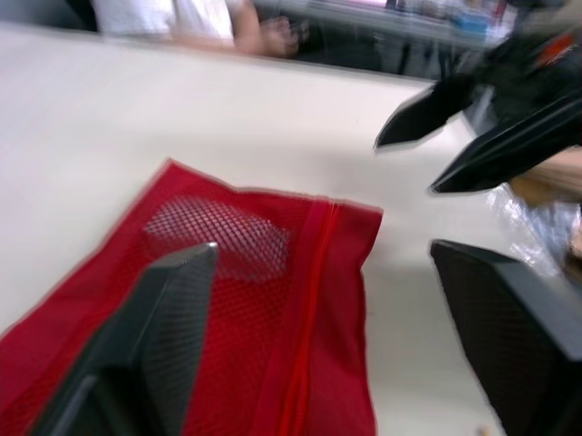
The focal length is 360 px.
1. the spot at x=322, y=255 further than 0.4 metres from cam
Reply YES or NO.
NO
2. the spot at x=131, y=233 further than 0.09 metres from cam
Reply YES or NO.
YES
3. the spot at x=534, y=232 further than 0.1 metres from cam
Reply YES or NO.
YES
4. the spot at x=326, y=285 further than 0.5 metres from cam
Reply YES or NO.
NO
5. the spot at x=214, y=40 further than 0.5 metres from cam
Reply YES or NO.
YES
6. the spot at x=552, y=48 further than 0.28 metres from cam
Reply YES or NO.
NO
